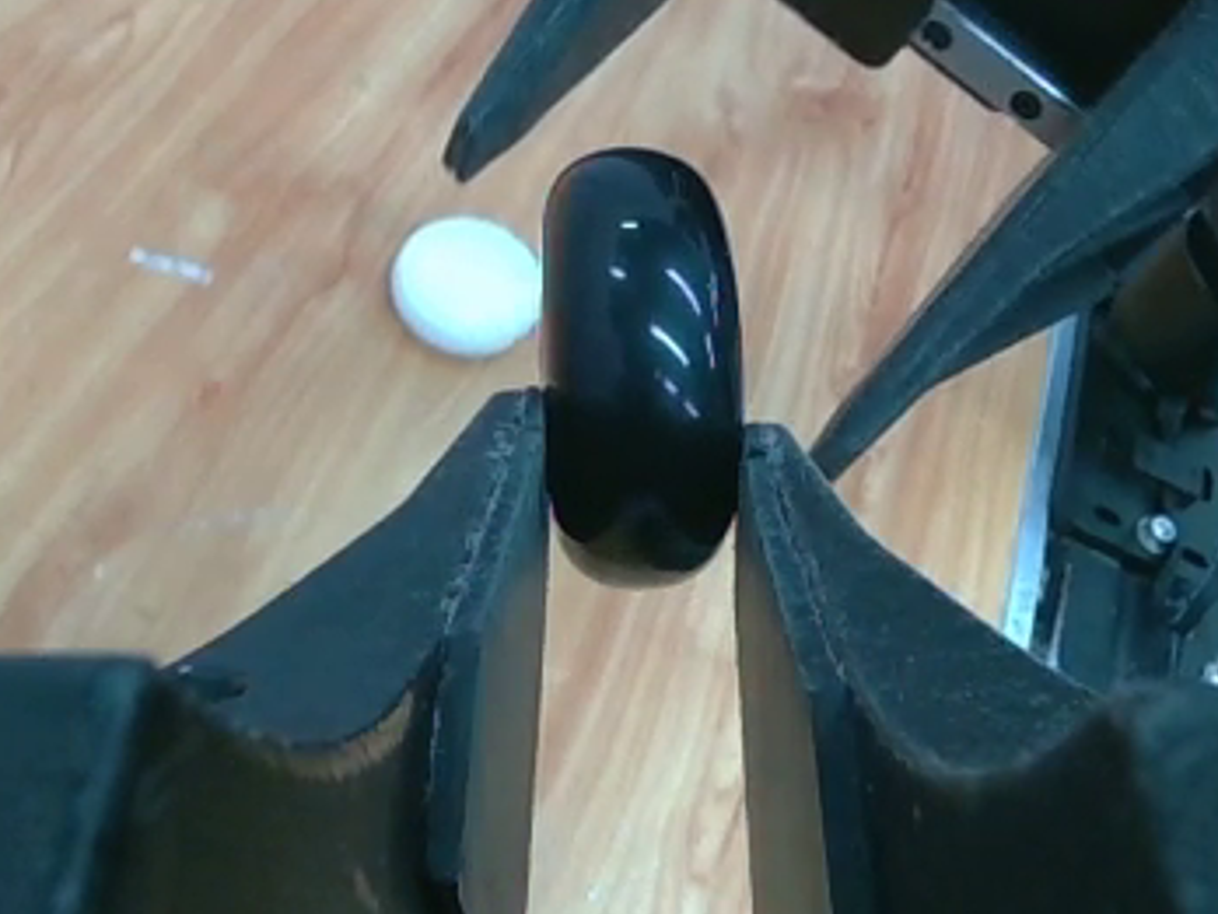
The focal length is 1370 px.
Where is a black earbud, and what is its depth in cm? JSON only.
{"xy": [638, 274], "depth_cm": 13.6}
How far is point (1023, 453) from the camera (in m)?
0.503
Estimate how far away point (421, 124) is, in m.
0.502
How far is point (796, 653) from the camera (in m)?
0.084
